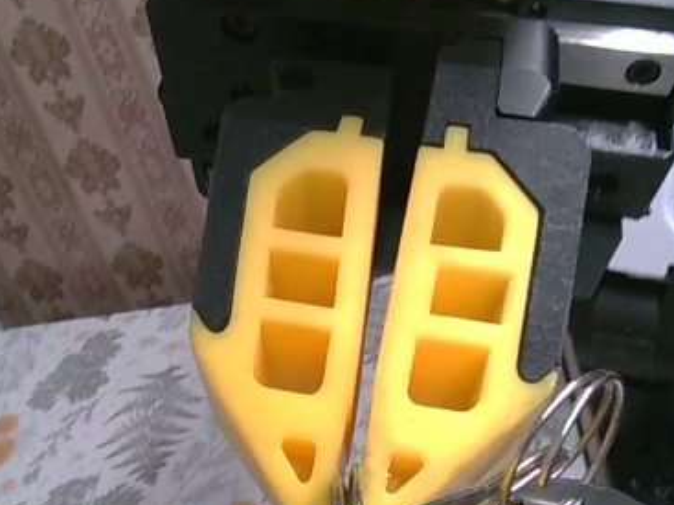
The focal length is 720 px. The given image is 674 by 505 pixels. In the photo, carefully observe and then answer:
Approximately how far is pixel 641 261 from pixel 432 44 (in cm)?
35.6

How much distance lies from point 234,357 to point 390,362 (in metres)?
0.023

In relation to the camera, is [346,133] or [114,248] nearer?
[346,133]

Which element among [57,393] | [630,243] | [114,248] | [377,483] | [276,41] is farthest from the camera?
[114,248]

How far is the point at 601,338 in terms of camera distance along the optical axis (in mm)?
446

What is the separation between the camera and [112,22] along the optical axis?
28.38 inches

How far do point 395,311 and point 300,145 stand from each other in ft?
0.100

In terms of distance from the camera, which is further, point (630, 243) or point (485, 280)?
point (630, 243)

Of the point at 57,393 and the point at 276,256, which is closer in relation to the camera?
the point at 276,256

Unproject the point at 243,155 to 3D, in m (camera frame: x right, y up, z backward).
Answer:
(-0.015, 0.015, -0.114)

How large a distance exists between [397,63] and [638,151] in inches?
1.96

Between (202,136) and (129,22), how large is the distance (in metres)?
0.631

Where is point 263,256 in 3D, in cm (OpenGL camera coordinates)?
(-1.1, -0.1, -10.8)

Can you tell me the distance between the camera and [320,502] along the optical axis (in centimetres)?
9.7

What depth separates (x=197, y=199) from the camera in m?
0.822

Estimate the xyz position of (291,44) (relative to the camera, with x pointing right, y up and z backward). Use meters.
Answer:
(-0.008, 0.036, -0.127)

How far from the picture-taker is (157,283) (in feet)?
2.935

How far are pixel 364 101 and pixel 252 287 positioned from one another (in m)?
0.036

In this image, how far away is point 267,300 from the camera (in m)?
0.106

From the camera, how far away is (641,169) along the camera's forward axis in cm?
14.0

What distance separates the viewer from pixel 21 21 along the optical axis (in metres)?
0.728

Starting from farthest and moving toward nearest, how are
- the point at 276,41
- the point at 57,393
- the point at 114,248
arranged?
the point at 114,248 > the point at 57,393 > the point at 276,41

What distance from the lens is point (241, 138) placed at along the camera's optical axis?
115 millimetres
